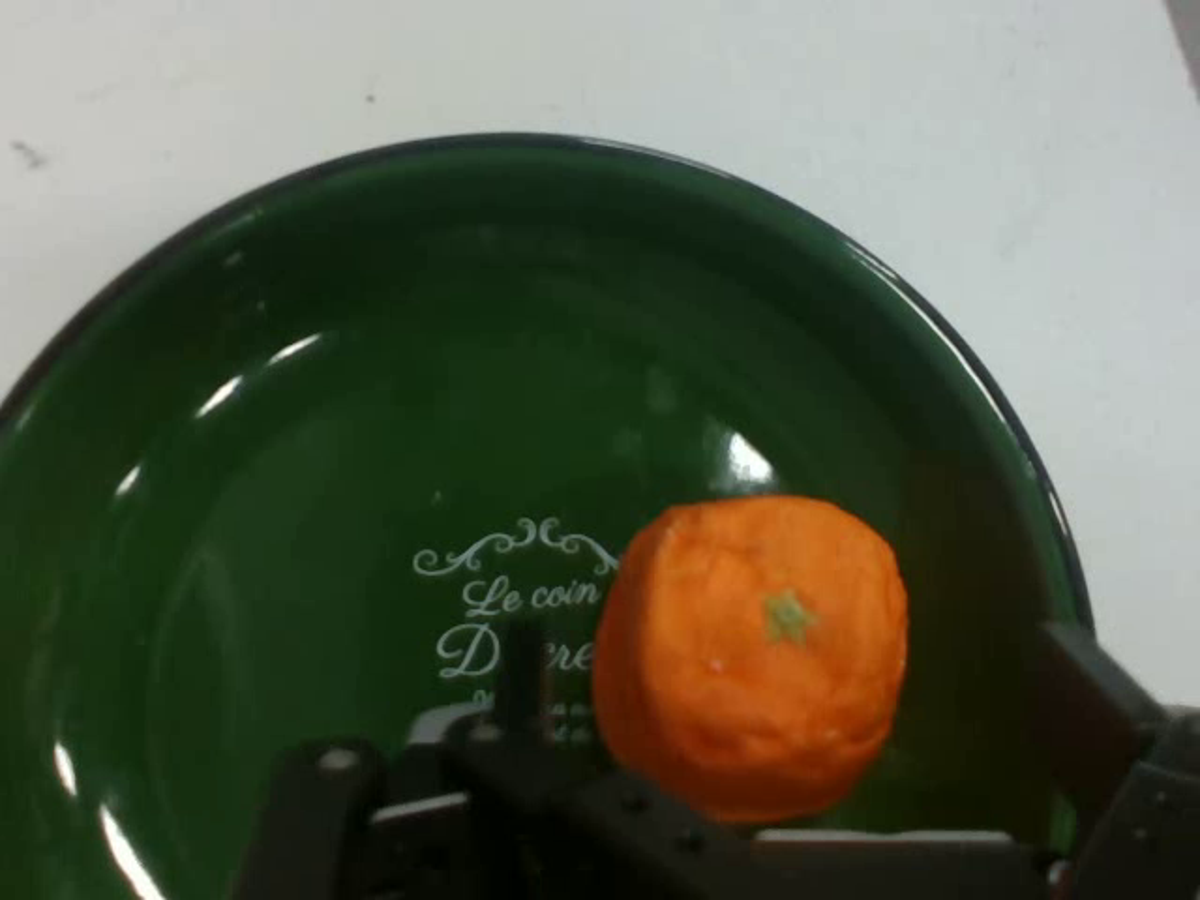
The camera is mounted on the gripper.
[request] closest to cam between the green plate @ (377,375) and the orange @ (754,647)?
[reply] the orange
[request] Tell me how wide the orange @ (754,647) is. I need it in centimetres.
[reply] about 6.0 centimetres
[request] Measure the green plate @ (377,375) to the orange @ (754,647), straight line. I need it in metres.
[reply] about 0.114 metres
